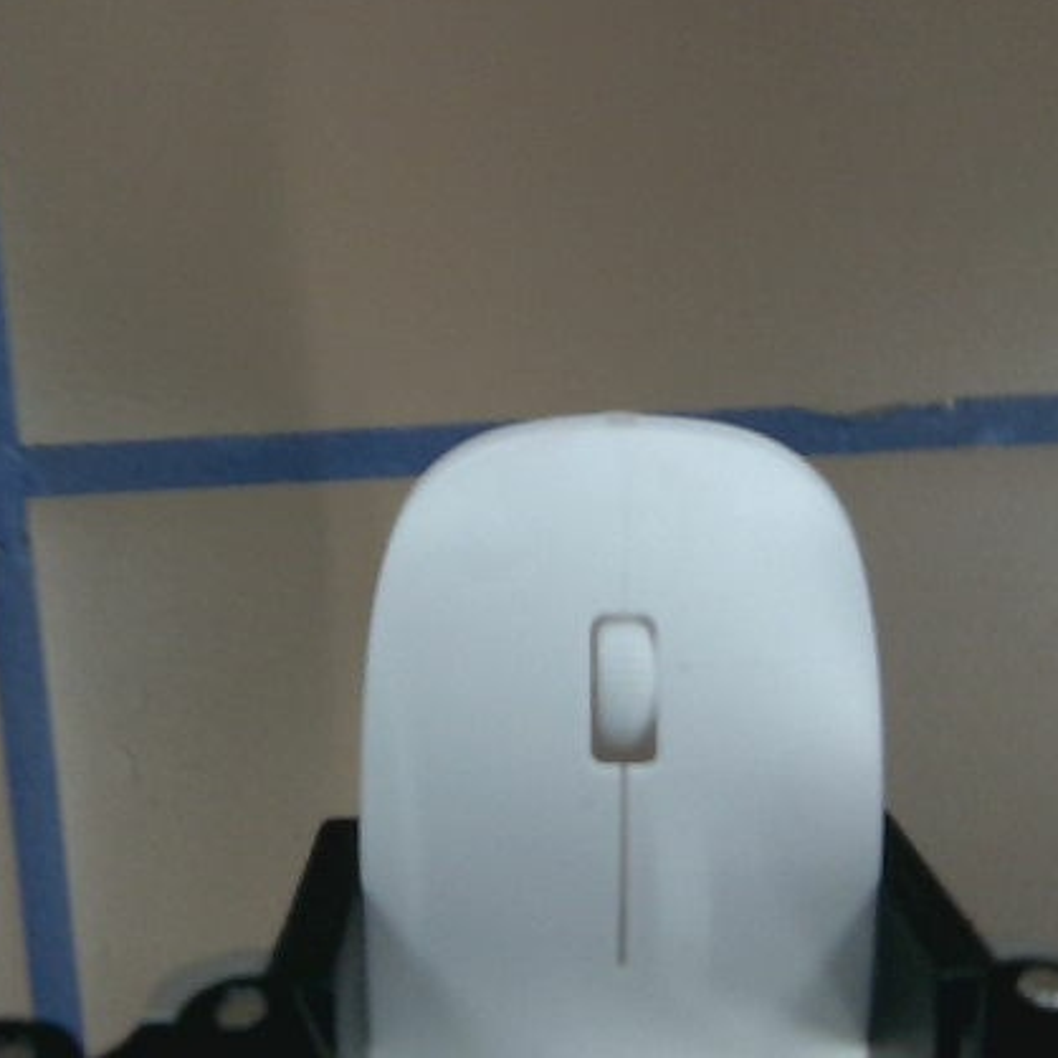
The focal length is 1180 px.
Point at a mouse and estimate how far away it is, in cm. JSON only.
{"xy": [621, 755], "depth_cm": 12.8}
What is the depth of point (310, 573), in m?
0.233
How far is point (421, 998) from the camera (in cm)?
13.0
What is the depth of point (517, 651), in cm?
12.8
